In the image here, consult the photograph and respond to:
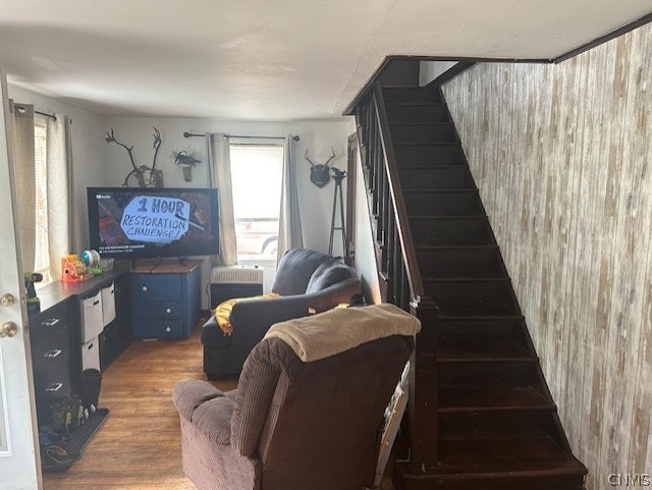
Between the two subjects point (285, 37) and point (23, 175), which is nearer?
point (285, 37)

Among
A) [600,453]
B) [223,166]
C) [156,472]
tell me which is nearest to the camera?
[600,453]

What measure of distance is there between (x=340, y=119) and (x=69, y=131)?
2625 mm

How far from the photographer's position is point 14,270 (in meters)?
2.13

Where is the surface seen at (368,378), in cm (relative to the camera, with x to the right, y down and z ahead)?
(17, 52, 189)

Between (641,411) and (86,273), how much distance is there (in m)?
3.78

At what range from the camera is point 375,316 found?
6.10 feet

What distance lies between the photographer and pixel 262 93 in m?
3.55

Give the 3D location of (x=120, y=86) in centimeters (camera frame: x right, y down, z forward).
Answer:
(-141, -109, 331)

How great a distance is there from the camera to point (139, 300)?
4.65 meters

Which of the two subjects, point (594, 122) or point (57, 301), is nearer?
point (594, 122)

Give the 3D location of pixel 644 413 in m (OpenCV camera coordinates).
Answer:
(1.26, 0.66, 1.91)

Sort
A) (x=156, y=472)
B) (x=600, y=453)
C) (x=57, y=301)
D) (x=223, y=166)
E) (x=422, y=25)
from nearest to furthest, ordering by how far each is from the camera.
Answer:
(x=422, y=25), (x=600, y=453), (x=156, y=472), (x=57, y=301), (x=223, y=166)

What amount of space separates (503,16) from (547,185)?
1.10 m

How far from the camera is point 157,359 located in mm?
4266

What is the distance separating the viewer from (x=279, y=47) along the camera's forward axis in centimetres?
225

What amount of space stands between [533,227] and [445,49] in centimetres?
114

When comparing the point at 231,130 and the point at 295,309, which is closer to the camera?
the point at 295,309

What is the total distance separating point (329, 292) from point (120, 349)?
2.07 m

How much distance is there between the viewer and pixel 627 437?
2.02m

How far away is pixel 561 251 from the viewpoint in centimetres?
246

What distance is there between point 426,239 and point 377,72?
1176 mm

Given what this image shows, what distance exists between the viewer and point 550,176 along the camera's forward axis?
254cm
